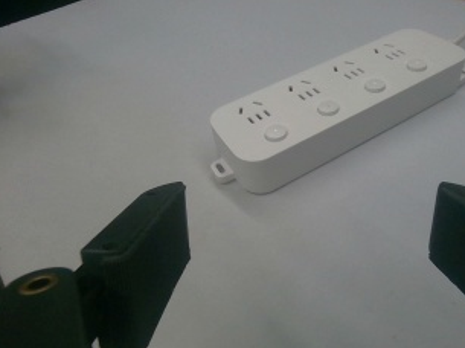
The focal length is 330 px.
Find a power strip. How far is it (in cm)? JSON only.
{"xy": [291, 125], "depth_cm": 21.9}
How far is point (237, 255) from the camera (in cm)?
19.6
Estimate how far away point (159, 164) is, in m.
0.253
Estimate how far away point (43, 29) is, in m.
0.453
